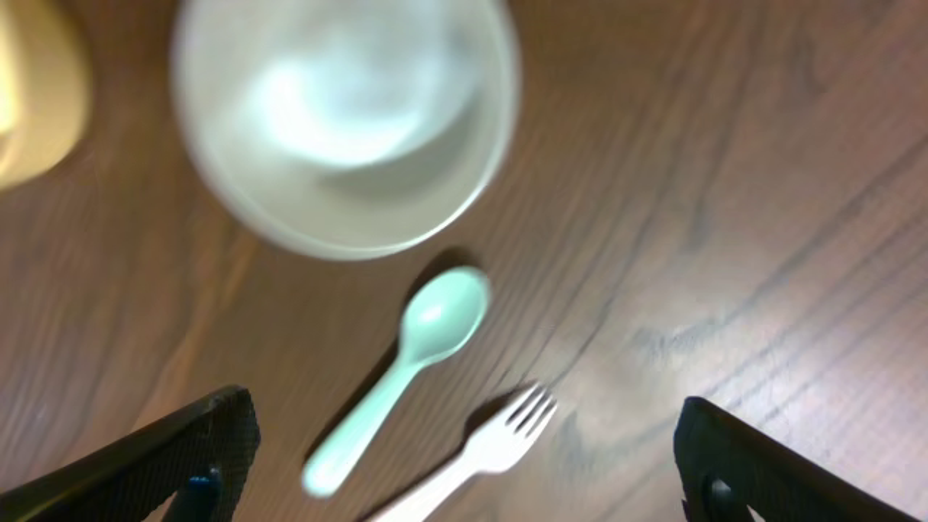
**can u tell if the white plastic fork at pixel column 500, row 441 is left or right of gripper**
right

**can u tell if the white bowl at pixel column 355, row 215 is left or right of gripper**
left

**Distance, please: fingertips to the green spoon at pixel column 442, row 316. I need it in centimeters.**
13.1

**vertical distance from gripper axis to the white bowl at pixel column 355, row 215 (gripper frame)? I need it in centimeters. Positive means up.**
0.4

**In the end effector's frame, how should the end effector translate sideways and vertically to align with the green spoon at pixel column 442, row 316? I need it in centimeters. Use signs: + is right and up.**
-0.9, -4.8

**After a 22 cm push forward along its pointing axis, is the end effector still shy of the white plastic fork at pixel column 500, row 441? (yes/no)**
No

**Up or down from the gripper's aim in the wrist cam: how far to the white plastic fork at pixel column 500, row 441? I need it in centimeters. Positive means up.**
-11.8

